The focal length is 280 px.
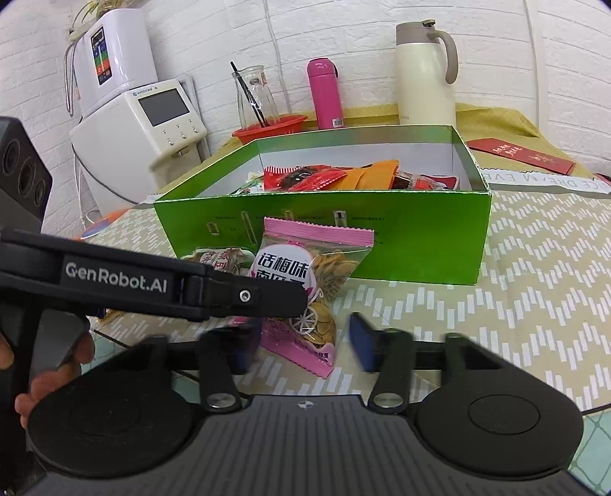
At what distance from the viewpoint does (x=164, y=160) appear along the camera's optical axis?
67.6cm

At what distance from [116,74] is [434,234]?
2.805 feet

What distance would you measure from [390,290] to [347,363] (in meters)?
0.064

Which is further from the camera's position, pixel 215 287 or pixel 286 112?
pixel 286 112

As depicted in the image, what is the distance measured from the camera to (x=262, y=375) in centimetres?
15.1

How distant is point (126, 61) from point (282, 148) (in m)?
0.614

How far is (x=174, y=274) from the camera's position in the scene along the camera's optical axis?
9.0 cm

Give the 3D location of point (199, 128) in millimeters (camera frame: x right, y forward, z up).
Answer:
(-322, 763, 363)

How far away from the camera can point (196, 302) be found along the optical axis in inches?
3.64

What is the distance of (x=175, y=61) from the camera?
69.6 centimetres

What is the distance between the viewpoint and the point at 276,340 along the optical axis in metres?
0.163

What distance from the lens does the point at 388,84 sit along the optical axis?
0.594 meters

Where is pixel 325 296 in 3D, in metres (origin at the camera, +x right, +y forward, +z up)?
(0.011, 0.161, -0.027)

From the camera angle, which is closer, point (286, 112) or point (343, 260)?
point (343, 260)

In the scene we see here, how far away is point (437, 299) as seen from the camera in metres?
0.171

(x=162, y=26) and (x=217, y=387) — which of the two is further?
(x=162, y=26)

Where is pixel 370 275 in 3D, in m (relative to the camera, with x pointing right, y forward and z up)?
(0.046, 0.198, -0.019)

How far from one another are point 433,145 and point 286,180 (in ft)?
0.657

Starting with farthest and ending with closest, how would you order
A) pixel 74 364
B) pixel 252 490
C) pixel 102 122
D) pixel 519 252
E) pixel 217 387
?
pixel 102 122, pixel 519 252, pixel 74 364, pixel 217 387, pixel 252 490

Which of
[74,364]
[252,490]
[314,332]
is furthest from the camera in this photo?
[314,332]

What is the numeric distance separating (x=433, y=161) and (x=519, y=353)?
0.874 feet

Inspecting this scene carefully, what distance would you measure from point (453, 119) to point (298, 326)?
0.581 meters

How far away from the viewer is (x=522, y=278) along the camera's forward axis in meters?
0.162
